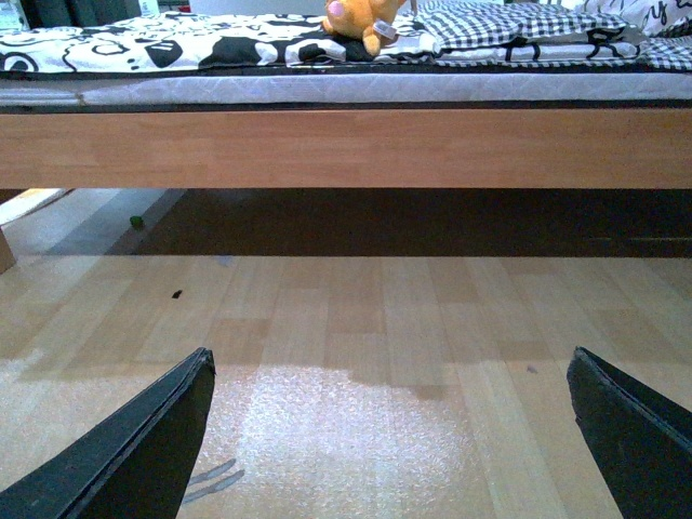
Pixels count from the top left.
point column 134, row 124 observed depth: 89.3 cm
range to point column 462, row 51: 87.9 cm
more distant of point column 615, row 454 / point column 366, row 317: point column 366, row 317
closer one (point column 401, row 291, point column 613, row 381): point column 613, row 381
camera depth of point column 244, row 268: 115.7 cm
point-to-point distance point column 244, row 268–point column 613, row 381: 111.8 cm
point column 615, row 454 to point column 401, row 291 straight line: 98.2 cm
